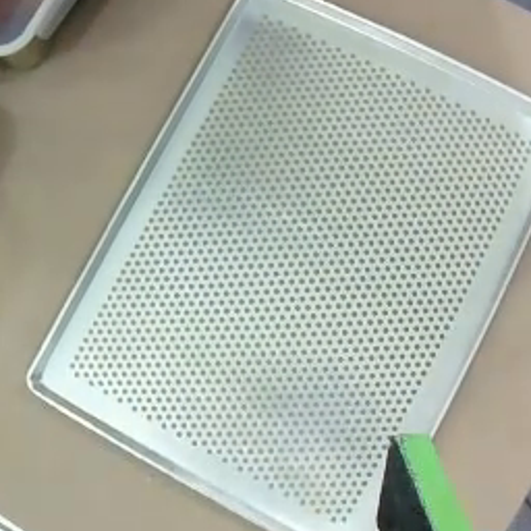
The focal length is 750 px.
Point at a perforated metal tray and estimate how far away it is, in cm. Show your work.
Pixel: (283, 305)
Edges: (186, 483), (424, 47)
Size in pixels = √((424 − 186)² + (483 − 47)²) = 497 px
Physical size ≈ 41.1 cm
Distance = focal length × physical size / size in pixels = 750 × 41.1 / 497 = 62.0 cm
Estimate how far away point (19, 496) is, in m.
0.601
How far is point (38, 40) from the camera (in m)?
0.629
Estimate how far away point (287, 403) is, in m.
0.575
